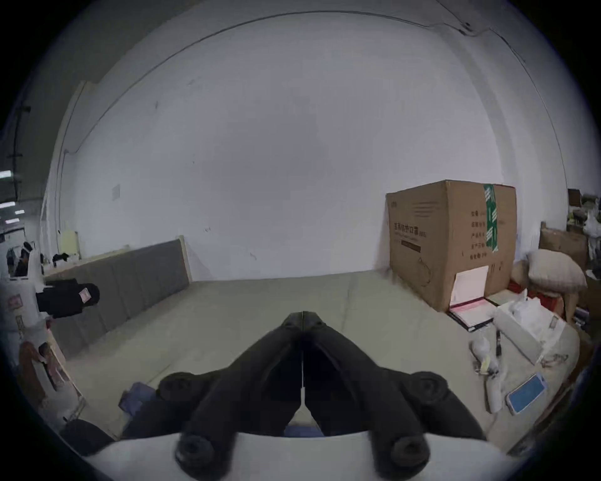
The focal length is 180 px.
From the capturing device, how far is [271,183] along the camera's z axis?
110.8 centimetres

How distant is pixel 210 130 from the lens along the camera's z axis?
3.555 feet

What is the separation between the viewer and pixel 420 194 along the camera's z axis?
64.1 cm

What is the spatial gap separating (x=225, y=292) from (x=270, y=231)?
0.49 meters

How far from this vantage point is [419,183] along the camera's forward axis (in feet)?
3.25

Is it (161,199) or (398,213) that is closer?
(398,213)

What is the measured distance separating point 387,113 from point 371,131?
20.8 centimetres

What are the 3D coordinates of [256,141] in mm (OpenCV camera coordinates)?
(-300, -679, 1071)

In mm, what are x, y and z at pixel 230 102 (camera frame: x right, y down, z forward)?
(-539, -1072, 1034)

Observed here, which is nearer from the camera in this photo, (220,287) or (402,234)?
(402,234)

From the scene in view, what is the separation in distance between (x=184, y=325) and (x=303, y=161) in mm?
1123

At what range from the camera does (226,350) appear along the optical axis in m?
0.48

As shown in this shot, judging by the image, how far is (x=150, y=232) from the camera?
1265 millimetres

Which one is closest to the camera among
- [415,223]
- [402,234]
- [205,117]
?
[415,223]

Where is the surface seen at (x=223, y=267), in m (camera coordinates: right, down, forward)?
(-0.567, 0.196, 1.231)

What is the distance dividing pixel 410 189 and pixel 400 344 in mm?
680

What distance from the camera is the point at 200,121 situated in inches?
42.44

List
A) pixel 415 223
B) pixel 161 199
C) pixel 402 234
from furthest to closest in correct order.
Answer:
pixel 161 199
pixel 402 234
pixel 415 223

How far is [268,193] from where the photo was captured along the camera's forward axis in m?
1.12

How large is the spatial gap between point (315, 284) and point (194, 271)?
980 millimetres

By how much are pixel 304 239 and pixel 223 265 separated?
631 mm

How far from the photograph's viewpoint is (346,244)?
1.12m

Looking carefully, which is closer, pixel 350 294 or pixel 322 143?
pixel 350 294
